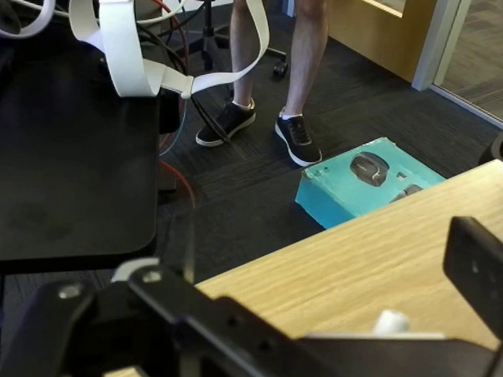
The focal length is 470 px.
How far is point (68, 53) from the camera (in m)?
0.521
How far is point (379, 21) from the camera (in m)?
2.104
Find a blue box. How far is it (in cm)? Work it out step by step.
Pixel: (370, 177)
Endpoints: (301, 205), (414, 158)
Size in the image = √((414 − 301)² + (205 − 158)²) = 122 px
Actual size ≈ 17.7 cm
Distance = focal length × actual size ÷ size in the image = 470 × 17.7 ÷ 122 = 68.2 cm
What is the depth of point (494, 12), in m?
2.663
